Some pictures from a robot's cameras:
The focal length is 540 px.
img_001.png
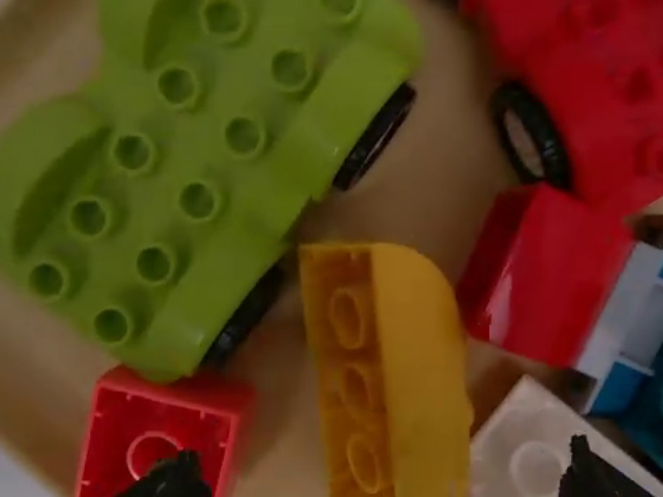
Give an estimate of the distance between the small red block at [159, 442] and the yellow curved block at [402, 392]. 60 millimeters
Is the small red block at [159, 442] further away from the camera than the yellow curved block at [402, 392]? yes
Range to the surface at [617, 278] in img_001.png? 111 millimeters
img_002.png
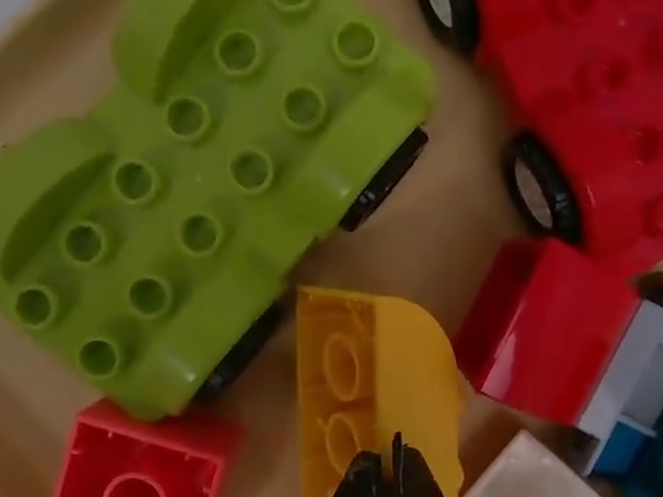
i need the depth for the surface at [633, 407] 113 millimeters
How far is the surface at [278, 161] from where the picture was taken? 115 millimeters
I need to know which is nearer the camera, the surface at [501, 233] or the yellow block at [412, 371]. the yellow block at [412, 371]
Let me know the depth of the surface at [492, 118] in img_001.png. 129 millimeters
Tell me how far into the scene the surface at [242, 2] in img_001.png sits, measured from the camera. 114 millimeters
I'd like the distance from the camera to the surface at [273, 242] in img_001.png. 119 millimeters
